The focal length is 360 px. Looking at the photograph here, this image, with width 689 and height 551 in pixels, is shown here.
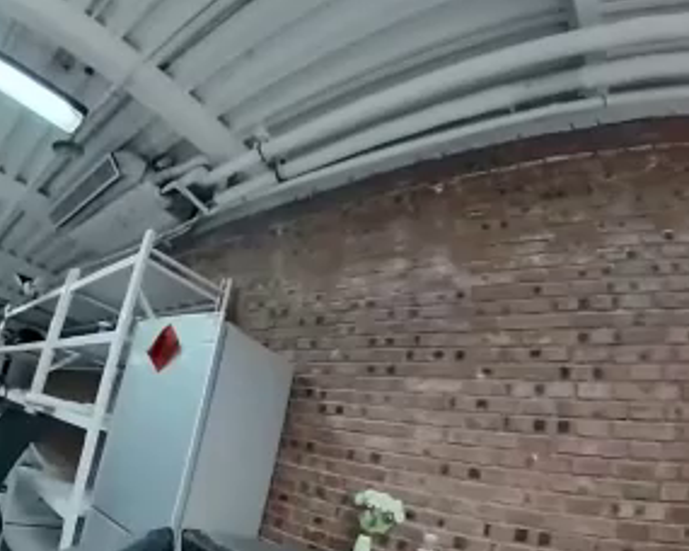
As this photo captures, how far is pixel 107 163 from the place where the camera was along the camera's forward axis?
2059mm

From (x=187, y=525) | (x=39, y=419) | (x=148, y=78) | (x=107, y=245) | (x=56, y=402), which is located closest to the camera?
(x=187, y=525)

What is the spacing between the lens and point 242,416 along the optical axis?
1242 mm

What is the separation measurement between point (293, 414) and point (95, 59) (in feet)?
6.569

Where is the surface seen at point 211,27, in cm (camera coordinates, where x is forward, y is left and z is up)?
(163.6, 53.2, 125.1)

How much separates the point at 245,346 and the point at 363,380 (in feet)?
1.723

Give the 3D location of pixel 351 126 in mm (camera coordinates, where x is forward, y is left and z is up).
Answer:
(1825, -62, 703)

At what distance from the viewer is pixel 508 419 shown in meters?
1.249

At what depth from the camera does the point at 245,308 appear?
2.014 metres

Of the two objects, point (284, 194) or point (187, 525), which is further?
point (284, 194)

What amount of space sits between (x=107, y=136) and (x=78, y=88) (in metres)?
0.427

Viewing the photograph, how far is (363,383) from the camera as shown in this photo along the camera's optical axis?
1.523 m

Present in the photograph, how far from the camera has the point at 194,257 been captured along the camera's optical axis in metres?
2.486

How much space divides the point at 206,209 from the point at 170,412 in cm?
152.5

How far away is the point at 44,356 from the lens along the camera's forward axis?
1712mm

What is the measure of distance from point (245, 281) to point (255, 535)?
138.0 cm

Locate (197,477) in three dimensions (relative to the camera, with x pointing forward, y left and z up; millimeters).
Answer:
(984, 431, -645)

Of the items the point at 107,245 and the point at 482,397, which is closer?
the point at 482,397

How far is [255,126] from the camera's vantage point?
2212mm

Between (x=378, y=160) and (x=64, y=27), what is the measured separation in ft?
5.304

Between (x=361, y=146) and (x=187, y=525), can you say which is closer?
(x=187, y=525)

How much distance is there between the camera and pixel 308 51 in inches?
70.71

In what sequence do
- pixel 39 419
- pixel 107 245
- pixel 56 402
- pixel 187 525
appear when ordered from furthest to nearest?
pixel 107 245, pixel 56 402, pixel 39 419, pixel 187 525
